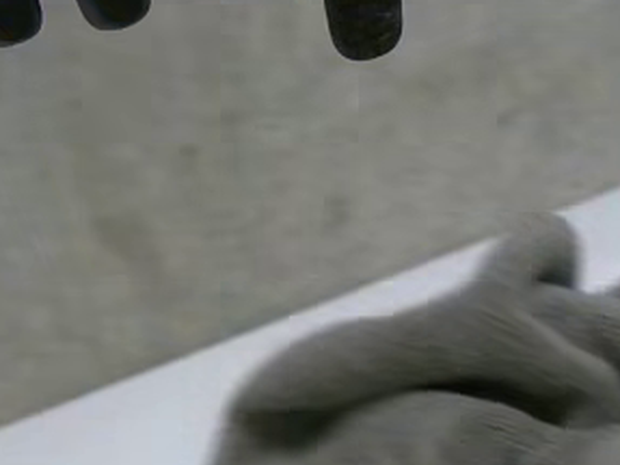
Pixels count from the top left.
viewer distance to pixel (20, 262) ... 23in
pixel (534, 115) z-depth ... 32in
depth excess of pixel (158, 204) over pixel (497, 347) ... 11in
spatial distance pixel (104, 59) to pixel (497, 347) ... 15in
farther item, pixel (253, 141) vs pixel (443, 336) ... Pixel (253, 141)
